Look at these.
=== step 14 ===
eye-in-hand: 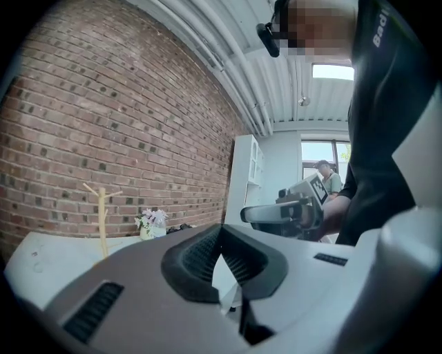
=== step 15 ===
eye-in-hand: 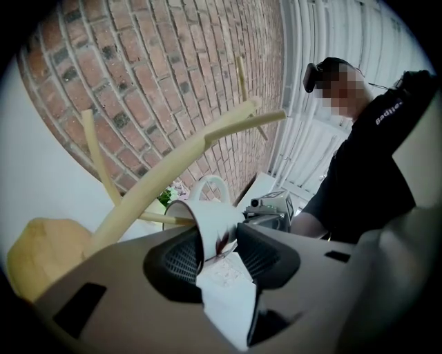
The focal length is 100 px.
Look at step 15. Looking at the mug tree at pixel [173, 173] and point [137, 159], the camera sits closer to the mug tree at pixel [173, 173].
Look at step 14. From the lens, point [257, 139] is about 2.553m away.
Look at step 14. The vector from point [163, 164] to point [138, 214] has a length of 0.379m.
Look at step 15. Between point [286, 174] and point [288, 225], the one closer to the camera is point [288, 225].
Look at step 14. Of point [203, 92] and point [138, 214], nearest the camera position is point [138, 214].
